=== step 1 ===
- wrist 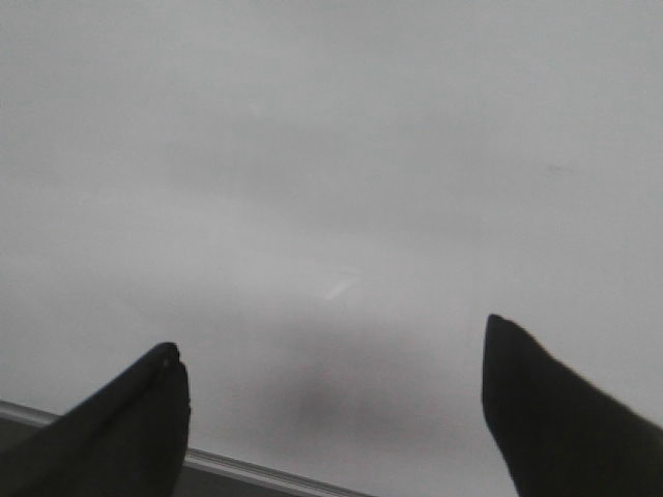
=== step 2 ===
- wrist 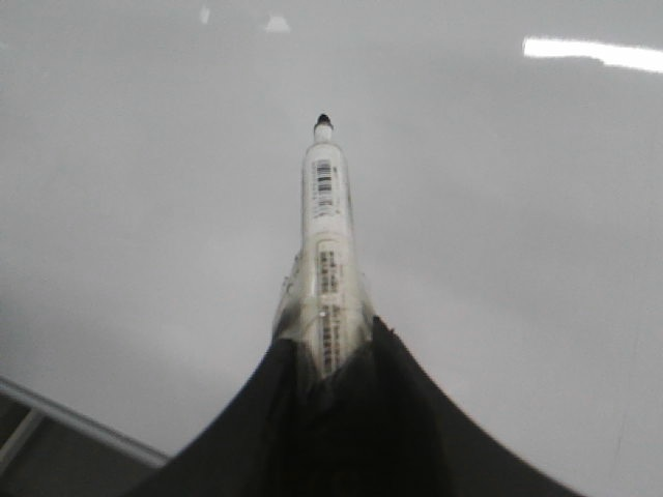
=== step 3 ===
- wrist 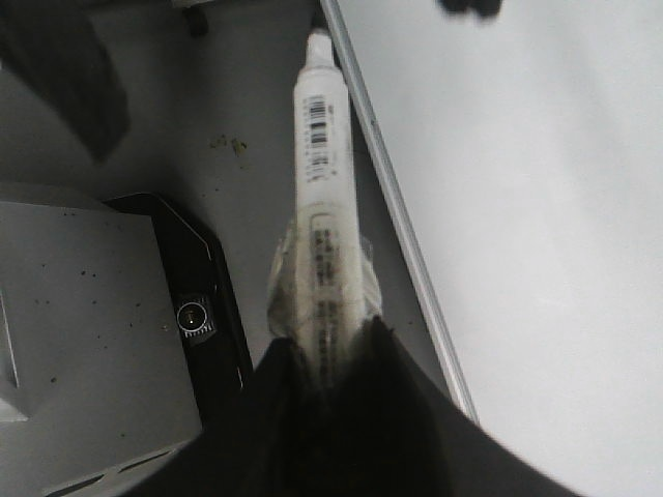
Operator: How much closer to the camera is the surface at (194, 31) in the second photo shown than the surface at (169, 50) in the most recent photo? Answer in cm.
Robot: 64.0 centimetres
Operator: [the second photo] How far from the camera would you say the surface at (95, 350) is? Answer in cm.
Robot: 44.5 centimetres
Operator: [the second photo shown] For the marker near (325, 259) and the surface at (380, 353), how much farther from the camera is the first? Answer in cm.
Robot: 2.6 centimetres
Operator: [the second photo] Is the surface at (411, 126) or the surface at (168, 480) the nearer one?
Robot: the surface at (168, 480)
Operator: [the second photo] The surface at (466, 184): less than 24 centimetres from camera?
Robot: no
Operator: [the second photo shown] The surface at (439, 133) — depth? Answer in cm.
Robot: 31.6 centimetres
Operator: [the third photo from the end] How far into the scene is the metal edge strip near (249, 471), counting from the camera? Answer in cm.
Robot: 35.3 centimetres
